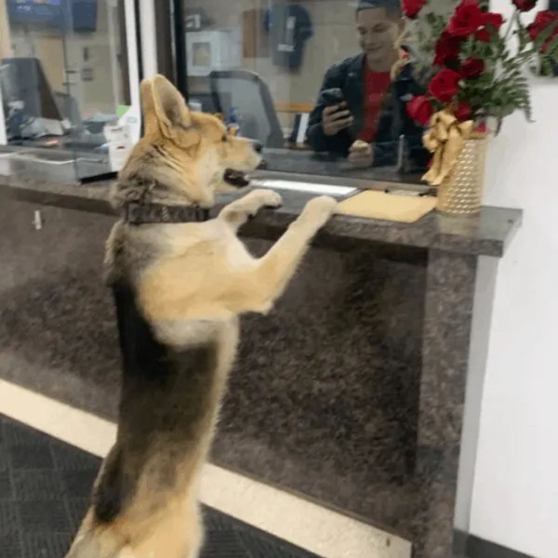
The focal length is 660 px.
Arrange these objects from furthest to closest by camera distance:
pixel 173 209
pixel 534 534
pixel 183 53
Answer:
pixel 183 53 > pixel 534 534 > pixel 173 209

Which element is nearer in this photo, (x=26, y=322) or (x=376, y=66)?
(x=376, y=66)

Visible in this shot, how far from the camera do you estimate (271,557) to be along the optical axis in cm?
200

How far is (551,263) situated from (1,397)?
2280 millimetres

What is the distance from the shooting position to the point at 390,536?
1.99 meters

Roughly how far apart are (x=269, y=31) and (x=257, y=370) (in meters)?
1.11

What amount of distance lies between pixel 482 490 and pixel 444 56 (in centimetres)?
120

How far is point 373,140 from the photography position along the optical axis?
6.64 ft

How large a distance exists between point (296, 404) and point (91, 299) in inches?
36.2

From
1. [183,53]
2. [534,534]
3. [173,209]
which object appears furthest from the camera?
[183,53]

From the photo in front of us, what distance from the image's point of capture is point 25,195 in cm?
251

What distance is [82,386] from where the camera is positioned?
104 inches

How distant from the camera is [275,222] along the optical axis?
172 cm

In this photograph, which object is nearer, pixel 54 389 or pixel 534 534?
pixel 534 534

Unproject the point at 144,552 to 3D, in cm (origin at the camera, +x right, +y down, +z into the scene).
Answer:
(-31, 64, 155)

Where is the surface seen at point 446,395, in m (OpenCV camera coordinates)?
(0.40, 0.28, 1.58)

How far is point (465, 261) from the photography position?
1479 mm

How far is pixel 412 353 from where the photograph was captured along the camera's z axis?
1831 mm

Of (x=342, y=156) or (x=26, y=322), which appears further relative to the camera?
(x=26, y=322)

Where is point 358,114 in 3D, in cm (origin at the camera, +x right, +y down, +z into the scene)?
(24, -50, 203)

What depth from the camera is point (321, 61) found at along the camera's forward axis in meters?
2.07

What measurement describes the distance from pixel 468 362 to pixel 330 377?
20.9 inches

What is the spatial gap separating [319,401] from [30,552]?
98cm
